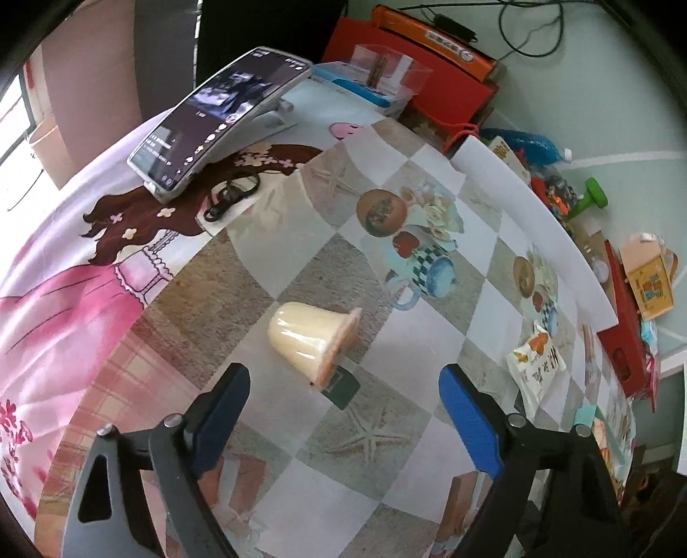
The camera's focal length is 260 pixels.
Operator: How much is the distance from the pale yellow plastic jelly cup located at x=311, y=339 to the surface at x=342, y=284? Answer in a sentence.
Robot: A string stretched from the pale yellow plastic jelly cup located at x=311, y=339 to the surface at x=342, y=284 would measure 2.3 inches.
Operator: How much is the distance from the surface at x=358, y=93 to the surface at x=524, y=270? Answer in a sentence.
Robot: A string stretched from the surface at x=358, y=93 to the surface at x=524, y=270 would measure 12.1 inches.
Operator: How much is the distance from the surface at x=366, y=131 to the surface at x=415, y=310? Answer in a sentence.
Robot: A string stretched from the surface at x=366, y=131 to the surface at x=415, y=310 would measure 6.9 inches.
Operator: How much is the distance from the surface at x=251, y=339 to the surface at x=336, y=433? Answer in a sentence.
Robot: A string stretched from the surface at x=251, y=339 to the surface at x=336, y=433 would measure 2.7 inches.
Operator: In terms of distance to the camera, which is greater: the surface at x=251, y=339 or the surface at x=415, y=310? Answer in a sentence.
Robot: Checking the surface at x=251, y=339 against the surface at x=415, y=310, the farther from the camera turns out to be the surface at x=415, y=310.
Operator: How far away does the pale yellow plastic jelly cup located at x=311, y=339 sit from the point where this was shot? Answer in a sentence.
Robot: The pale yellow plastic jelly cup located at x=311, y=339 has a depth from the camera of 4.4 inches.
